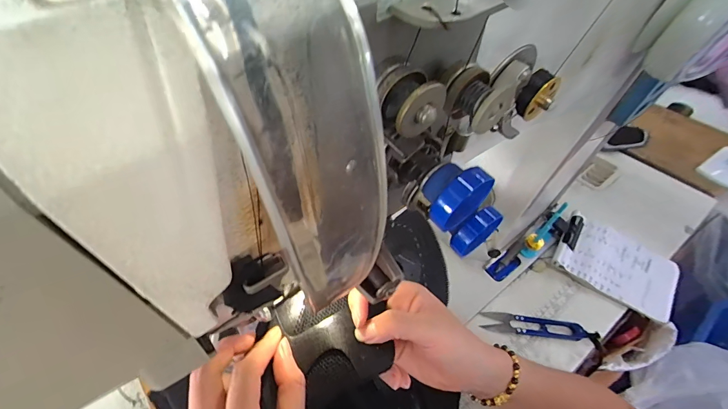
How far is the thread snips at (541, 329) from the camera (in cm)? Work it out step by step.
Edge pixels: (481, 325), (599, 337)
Real size ≈ 14.7 cm
Size in the image = √((599 − 481)² + (337 − 325)²) = 119 px
Focal length ≈ 370 px
Distance = focal length × real size / size in the image = 370 × 14.7 / 119 = 45.7 cm
